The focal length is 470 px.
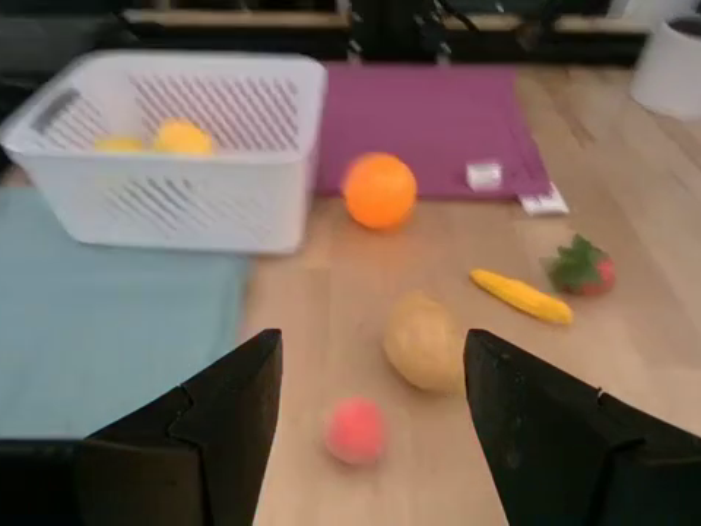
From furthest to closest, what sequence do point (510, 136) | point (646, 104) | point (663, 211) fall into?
point (646, 104) > point (510, 136) > point (663, 211)

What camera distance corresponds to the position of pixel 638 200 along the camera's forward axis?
39.4cm

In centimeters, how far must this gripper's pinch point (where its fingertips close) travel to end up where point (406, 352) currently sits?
14.4

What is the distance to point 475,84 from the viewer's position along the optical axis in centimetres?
52.6

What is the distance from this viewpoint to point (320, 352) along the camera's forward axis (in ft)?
0.910

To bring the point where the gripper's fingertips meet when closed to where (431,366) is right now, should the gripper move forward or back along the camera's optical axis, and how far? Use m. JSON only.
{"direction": "forward", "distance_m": 0.136}

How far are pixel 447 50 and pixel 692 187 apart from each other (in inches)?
11.83

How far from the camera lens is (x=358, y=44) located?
571 millimetres

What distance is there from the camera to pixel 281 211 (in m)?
0.303

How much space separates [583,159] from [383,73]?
0.771 ft

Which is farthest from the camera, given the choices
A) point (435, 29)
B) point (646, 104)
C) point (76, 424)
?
point (435, 29)

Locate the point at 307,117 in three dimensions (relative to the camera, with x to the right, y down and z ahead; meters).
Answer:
(-0.034, -0.113, 0.367)

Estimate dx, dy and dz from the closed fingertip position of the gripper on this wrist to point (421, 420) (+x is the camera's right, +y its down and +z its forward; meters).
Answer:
(0.031, 0.063, 0.140)

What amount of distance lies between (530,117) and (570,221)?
165 mm

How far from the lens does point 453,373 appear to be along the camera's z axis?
247 millimetres

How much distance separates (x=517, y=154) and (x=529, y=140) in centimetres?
2.8

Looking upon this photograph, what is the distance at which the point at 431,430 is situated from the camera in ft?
0.807

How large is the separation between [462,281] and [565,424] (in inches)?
10.21

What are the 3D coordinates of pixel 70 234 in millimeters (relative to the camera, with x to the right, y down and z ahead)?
(-198, -20, 325)

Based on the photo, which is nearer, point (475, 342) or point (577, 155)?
point (475, 342)

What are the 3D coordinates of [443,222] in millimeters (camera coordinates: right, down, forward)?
(70, -31, 365)

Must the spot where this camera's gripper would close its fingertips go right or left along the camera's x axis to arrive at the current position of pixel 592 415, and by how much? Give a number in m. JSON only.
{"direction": "right", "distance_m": 0.028}

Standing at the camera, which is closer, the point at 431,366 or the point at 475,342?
the point at 475,342

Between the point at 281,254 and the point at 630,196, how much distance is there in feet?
0.958

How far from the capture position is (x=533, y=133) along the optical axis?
18.40 inches

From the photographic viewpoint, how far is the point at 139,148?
1.194 feet

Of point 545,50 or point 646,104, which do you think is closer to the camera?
point 646,104
